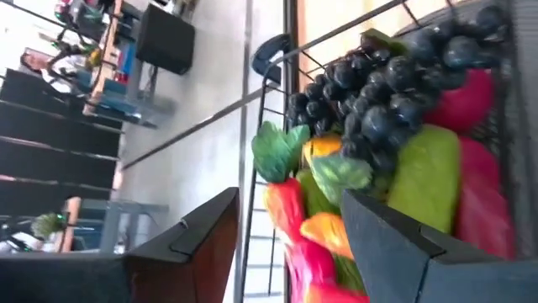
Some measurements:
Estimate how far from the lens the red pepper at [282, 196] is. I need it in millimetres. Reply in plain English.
I'd estimate 264 millimetres.
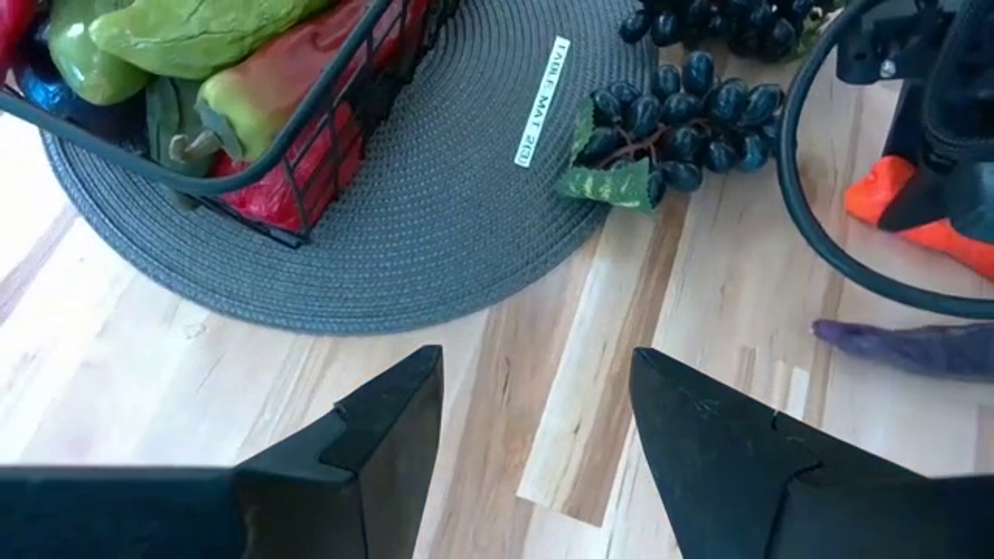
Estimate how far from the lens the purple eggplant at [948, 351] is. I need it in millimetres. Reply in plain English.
I'd estimate 266 millimetres.
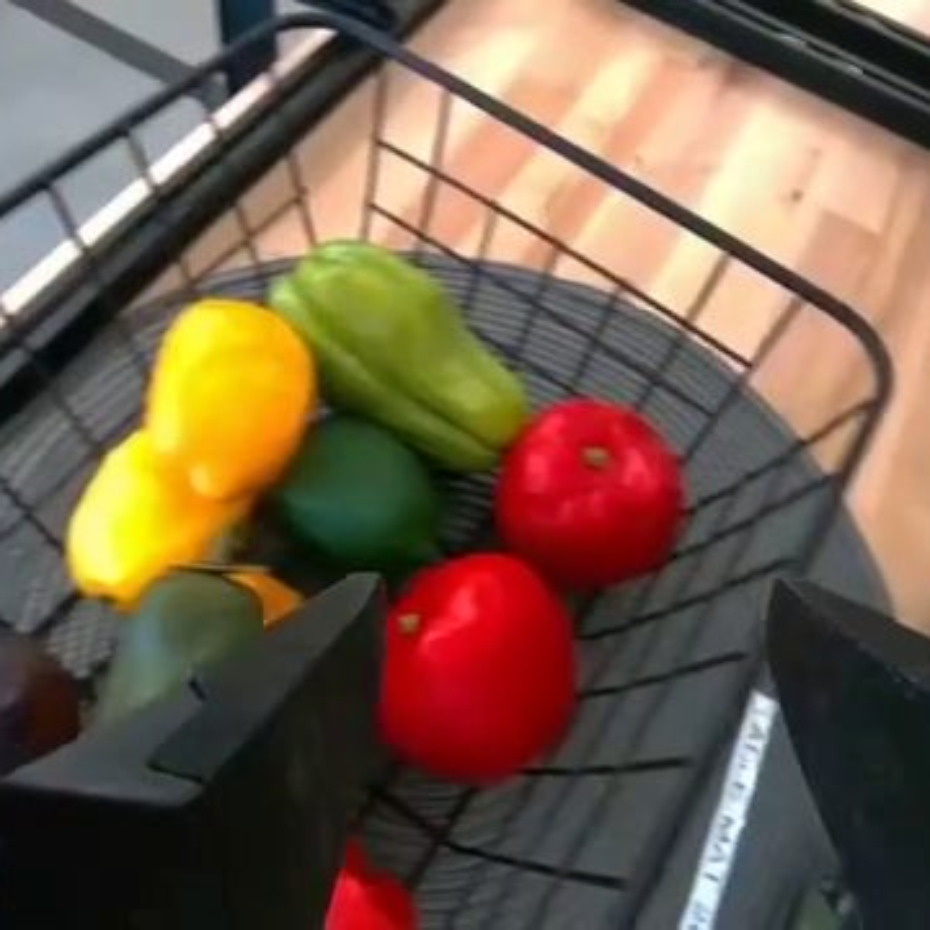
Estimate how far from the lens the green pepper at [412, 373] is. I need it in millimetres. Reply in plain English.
I'd estimate 288 millimetres.
